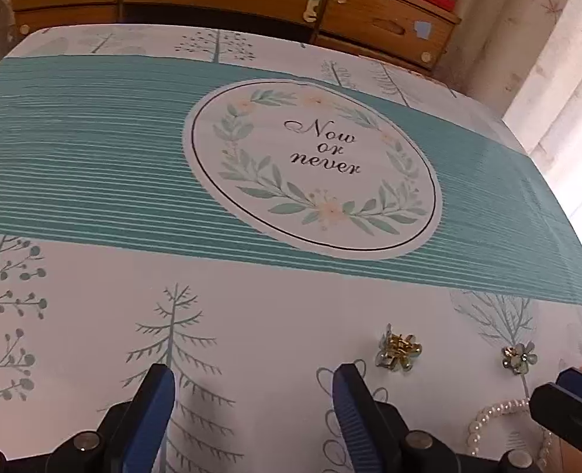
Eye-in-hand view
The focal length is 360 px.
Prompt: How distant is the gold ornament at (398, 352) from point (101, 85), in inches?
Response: My estimate is 11.8 in.

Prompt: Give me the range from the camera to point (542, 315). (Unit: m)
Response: It's 0.230 m away.

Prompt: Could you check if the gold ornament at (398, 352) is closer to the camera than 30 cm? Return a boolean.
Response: true

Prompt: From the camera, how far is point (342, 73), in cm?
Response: About 37.6 cm.

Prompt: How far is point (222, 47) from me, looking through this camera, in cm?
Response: The camera is 34.7 cm from point (222, 47).

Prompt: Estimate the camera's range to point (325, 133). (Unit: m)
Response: The camera is 0.282 m from point (325, 133).

